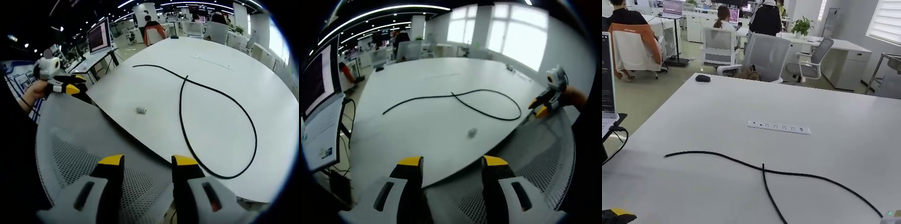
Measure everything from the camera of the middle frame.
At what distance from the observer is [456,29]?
119.88 inches

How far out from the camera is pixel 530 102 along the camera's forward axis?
60.8 centimetres

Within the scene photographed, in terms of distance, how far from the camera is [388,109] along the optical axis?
1.219ft

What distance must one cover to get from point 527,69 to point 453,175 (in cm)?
293.9

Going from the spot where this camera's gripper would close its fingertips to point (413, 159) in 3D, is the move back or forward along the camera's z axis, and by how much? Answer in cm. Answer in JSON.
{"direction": "back", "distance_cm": 2.2}

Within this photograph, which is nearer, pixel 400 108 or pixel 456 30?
pixel 400 108

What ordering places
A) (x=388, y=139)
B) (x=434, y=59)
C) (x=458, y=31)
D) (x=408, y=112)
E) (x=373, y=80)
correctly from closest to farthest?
(x=388, y=139), (x=408, y=112), (x=373, y=80), (x=434, y=59), (x=458, y=31)

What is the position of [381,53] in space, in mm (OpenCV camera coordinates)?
(-1703, -1426, 1593)

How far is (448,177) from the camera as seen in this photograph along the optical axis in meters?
0.220

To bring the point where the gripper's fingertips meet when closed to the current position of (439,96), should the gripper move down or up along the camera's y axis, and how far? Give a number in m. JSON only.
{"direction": "up", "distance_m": 0.139}

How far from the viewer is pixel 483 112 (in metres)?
0.427

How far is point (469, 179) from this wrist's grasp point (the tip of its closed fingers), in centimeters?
16.5

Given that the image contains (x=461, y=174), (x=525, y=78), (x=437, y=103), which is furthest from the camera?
(x=525, y=78)

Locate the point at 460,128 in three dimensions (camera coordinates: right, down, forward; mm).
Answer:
(29, 54, 352)

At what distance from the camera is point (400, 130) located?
30.7 centimetres

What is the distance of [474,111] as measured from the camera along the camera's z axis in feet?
1.420

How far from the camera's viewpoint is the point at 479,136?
0.331 meters

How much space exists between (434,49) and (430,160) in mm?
3030

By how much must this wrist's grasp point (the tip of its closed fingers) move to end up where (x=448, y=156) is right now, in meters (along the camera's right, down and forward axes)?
(-0.014, 0.068, 0.150)

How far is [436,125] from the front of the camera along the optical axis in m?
0.346

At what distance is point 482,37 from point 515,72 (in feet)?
6.862

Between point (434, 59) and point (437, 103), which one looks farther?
point (434, 59)

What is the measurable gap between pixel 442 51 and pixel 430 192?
11.522ft

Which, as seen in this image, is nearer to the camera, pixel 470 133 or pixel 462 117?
pixel 470 133

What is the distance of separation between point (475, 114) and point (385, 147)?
14.45 inches

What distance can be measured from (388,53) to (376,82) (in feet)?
6.940

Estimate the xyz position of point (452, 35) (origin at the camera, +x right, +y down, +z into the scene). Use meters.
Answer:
(0.048, -3.381, 3.340)
